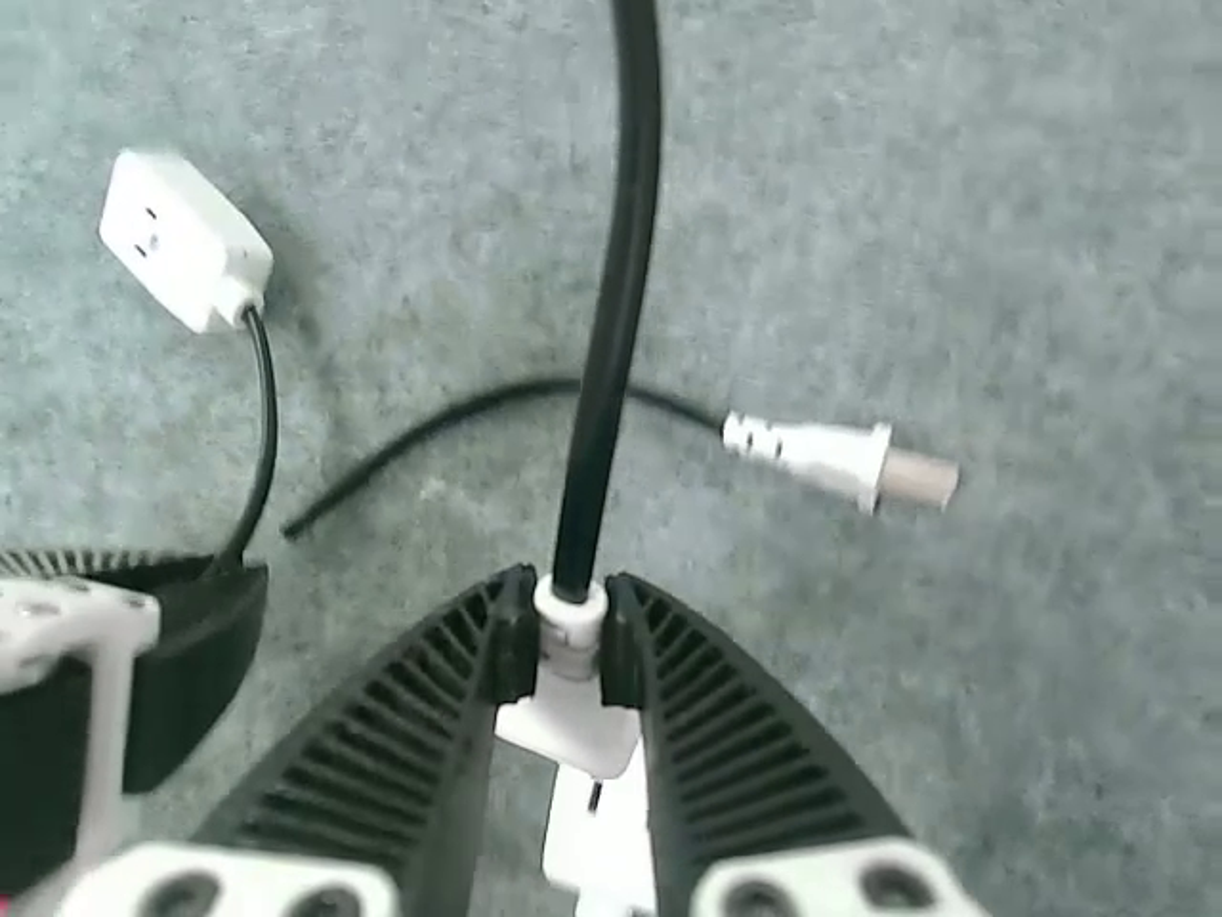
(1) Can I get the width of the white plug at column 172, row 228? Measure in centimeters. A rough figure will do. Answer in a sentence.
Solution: Width-wise, the white plug at column 172, row 228 comes in at 3 cm.
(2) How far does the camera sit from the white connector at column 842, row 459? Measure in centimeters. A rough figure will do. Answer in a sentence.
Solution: Along the camera's viewing axis, the white connector at column 842, row 459 is 19 cm out.
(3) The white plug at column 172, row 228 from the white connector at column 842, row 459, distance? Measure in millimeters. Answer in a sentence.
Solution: A string stretched from the white plug at column 172, row 228 to the white connector at column 842, row 459 would measure 185 mm.
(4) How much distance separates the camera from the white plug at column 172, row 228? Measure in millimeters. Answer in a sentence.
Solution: The white plug at column 172, row 228 has a depth from the camera of 231 mm.
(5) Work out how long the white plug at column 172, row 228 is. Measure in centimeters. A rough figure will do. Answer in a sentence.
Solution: The span of the white plug at column 172, row 228 along its longest direction is 6 cm.
